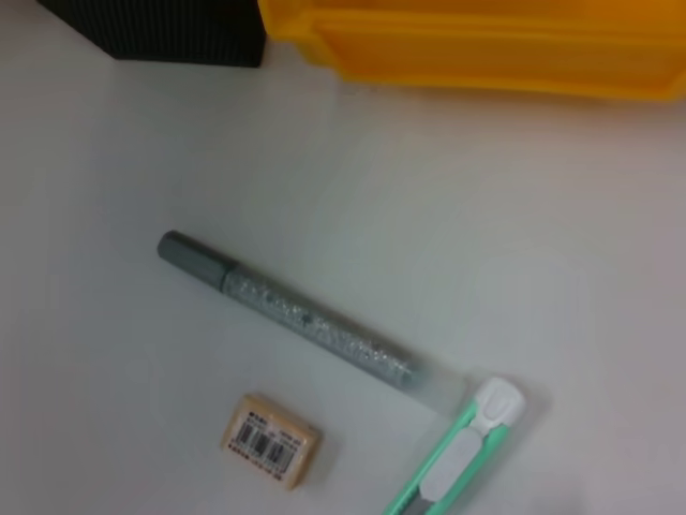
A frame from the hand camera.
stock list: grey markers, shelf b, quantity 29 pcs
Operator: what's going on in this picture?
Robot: a grey pen-like thing, a small tan block with a barcode label and a green and white tool lie on a pale surface, with part of a yellow-orange plastic tray and a black ribbed object at the top.
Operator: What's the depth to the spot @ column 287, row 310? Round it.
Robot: 24cm
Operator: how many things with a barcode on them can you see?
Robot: just one
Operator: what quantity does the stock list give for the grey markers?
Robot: 29 pcs
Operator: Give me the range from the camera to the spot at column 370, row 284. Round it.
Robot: 24cm
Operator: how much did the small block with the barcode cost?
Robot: can't tell from the photo
